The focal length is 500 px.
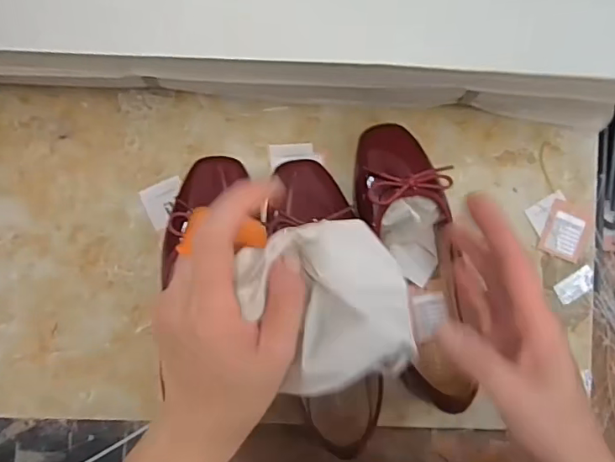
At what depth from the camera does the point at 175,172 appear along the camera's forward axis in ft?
1.457

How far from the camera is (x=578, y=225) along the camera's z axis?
44.6 centimetres

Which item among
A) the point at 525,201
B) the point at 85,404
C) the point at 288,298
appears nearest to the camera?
the point at 288,298

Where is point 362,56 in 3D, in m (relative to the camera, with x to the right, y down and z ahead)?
(0.056, -0.168, 0.523)

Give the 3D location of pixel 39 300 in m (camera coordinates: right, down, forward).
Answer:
(-0.225, 0.060, 0.418)

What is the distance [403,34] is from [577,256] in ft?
0.873

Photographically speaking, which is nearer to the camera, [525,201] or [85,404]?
[85,404]

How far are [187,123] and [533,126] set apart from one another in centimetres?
30.6

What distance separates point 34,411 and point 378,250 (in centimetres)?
33.2

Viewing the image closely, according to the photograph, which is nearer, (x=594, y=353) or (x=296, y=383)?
(x=296, y=383)

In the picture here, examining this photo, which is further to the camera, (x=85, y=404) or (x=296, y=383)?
(x=85, y=404)

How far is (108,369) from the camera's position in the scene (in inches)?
16.31

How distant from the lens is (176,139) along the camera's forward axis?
44.7 cm

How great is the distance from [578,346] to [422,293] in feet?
0.515

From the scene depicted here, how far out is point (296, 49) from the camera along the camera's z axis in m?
0.521

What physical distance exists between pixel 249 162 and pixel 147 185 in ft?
0.291

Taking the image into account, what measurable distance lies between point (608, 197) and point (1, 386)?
560mm

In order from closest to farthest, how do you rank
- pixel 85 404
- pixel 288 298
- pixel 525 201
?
pixel 288 298 < pixel 85 404 < pixel 525 201

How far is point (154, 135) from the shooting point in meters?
0.444

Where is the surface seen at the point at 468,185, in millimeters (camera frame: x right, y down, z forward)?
(144, -37, 449)

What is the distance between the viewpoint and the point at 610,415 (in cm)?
42.6

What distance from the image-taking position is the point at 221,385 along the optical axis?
246 millimetres

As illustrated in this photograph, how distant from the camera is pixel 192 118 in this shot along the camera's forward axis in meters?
0.449
